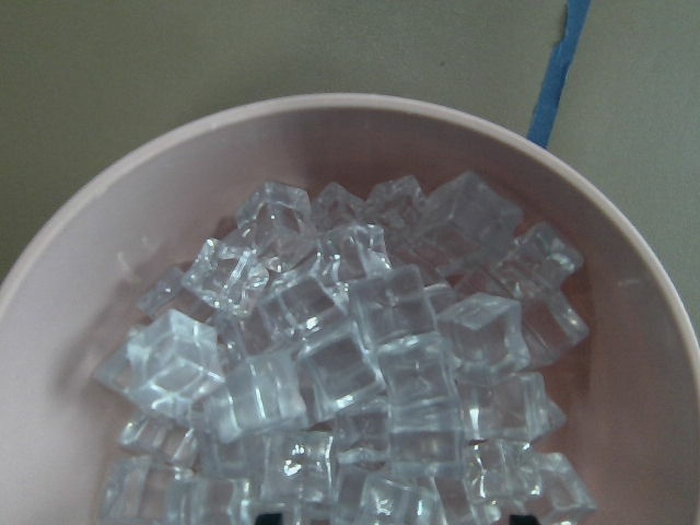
Pushing the ice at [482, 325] leftward: does that bring it nearer the image centre?
yes

Is less or more of the ice found on the photo's right half than on its left half?
more

